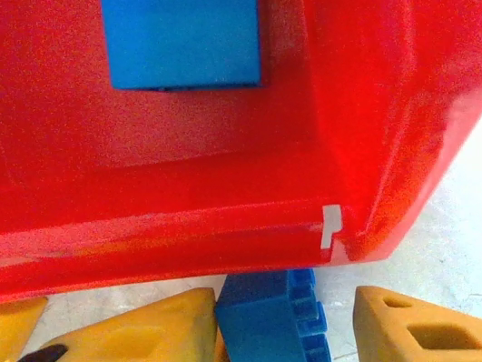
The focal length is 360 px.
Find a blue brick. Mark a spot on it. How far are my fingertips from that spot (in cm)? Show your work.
Where the fingertips would meet: at (284, 307), depth ≈ 9.3 cm
Blue brick: at (270, 335), depth ≈ 8.9 cm
Ahead = object depth − fingertip depth = 8.9 − 9.3 = -0.4 cm
Right of the fingertips ≈ -0.4 cm
Down from the fingertips ≈ 0.5 cm
Distance = √(ahead² + right² + down²) = √((-0.4)² + (-0.4)² + 0.5²) = 0.8 cm
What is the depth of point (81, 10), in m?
0.101
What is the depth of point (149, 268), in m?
0.079
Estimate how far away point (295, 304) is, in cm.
9.1
